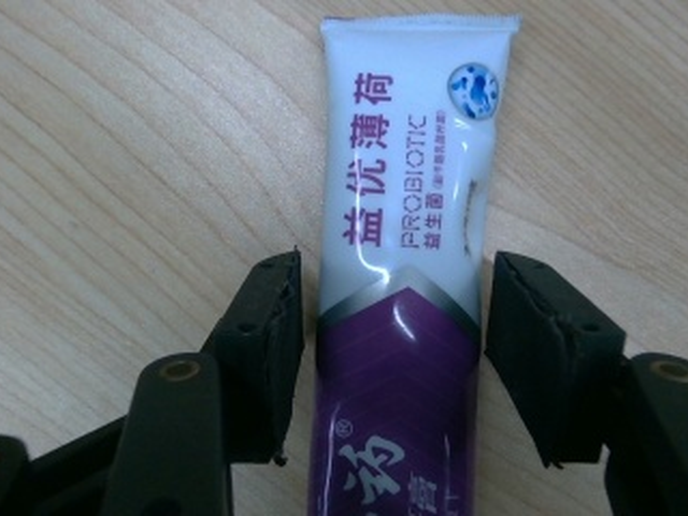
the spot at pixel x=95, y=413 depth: 0.11 m
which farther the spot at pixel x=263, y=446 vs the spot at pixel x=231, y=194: the spot at pixel x=231, y=194
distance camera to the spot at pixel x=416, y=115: 0.10 m
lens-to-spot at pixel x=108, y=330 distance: 0.12 m
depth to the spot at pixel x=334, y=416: 0.09 m
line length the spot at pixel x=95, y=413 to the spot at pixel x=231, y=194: 0.06 m
